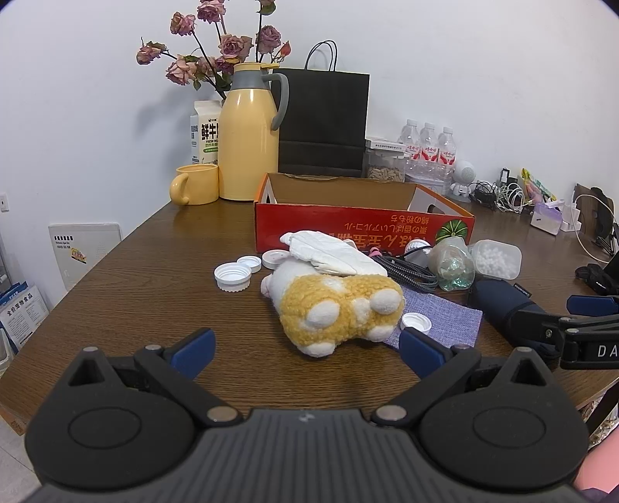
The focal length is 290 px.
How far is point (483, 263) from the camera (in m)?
0.308
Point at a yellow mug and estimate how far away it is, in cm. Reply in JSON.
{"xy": [195, 190], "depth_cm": 57.5}
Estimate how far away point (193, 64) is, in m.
0.524
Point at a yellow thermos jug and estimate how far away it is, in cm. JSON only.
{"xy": [249, 135], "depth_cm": 55.9}
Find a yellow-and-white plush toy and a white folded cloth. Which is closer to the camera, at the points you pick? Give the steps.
Yellow-and-white plush toy: pixel (336, 305), depth ≈ 21.0 cm
White folded cloth: pixel (332, 254), depth ≈ 28.6 cm
Compare the depths: 21.0 < 28.6
Closer: yellow-and-white plush toy
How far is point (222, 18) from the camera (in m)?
0.486
